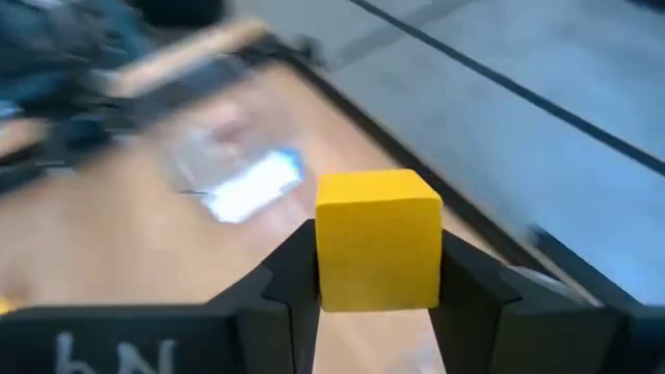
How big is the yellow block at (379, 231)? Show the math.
Real span ≈ 3.9 cm
Opposite edges: (379, 171), (379, 310)
Span in pixels = 310 − 171 = 139 px
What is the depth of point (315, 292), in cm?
9.0
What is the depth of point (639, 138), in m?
1.44
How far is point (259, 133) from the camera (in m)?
0.51
